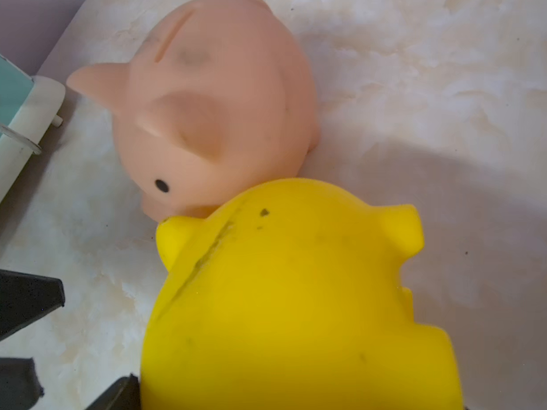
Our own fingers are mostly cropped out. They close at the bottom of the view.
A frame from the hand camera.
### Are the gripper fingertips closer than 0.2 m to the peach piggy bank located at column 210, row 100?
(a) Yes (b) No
a

